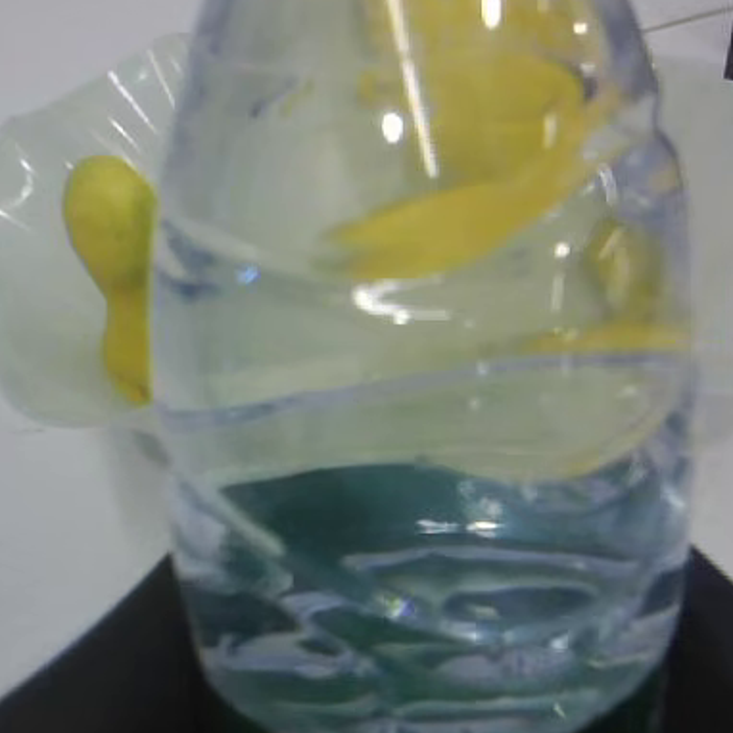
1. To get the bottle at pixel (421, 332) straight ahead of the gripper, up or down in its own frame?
Down.
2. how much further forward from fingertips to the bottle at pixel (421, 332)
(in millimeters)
154 mm forward.
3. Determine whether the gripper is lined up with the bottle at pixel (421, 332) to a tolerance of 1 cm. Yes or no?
No
